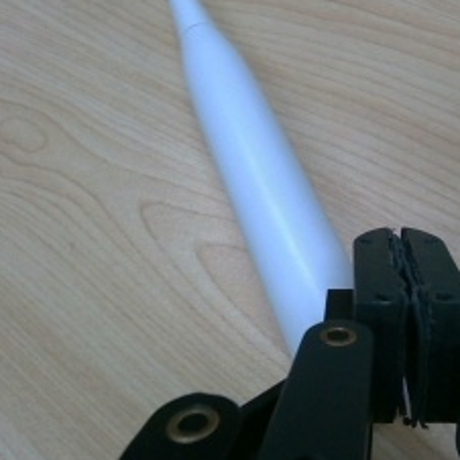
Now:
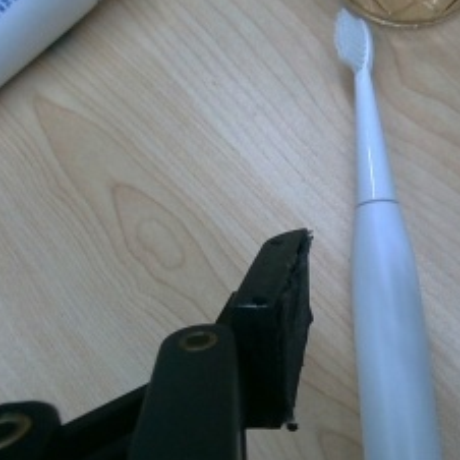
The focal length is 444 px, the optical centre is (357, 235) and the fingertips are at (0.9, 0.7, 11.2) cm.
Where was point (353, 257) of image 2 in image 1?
[186, 76]
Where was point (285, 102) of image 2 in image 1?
[134, 3]
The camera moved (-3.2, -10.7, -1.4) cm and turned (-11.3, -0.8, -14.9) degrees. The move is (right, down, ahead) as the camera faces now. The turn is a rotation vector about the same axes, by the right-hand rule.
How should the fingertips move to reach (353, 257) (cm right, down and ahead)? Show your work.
Same point in image 1: (186, 76)
Lens distortion: small
Without the rotation = (186, 76) rotated by (11.3, 0.8, 14.9) degrees = (238, -74)
Parallax in y = -74 - 257 = -331 px
Pixels from centre = -74 - 235 = -309 px
Depth = (focal length * move down - pixels from centre * move ahead) / parallax = (444 * (-10.7) - (-309) * (-1.4)) / (-331) = (-4750.8 - 432.6) / (-331) = -5183.4 / (-331) = 15.7 cm
Right of the camera = (x - centre x) * depth / focal length = (353 - 357) * 15.7 / 444 = -0.1 cm
Down from the camera = (y - centre y) * depth / focal length = (257 - 235) * 15.7 / 444 = 0.8 cm
Offset = (right, down, depth) - fingertips = (-0.1, 0.8, 15.7) - (0.9, 0.7, 11.2) = (-1.0, 0.1, 4.5) cm
Would the fingertips close on that exact spot? no
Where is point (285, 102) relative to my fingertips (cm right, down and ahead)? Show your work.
Same point in image 1: (134, 3)
Lens distortion: small
Without the rotation = (134, 3) rotated by (11.3, 0.8, 14.9) degrees = (197, -180)
Parallax in y = -180 - 102 = -282 px
Pixels from centre = -180 - 235 = -415 px
Depth = (focal length * move down - pixels from centre * move ahead) / parallax = (444 * (-10.7) - (-415) * (-1.4)) / (-282) = (-4750.8 - 581) / (-282) = -5331.8 / (-282) = 18.9 cm
Right of the camera = (x - centre x) * depth / focal length = (285 - 357) * 18.9 / 444 = -3.1 cm
Down from the camera = (y - centre y) * depth / focal length = (102 - 235) * 18.9 / 444 = -5.7 cm
Offset = (right, down, depth) - fingertips = (-3.1, -5.7, 18.9) - (0.9, 0.7, 11.2) = (-4.0, -6.4, 7.7) cm
Would the fingertips close on that exact spot? no
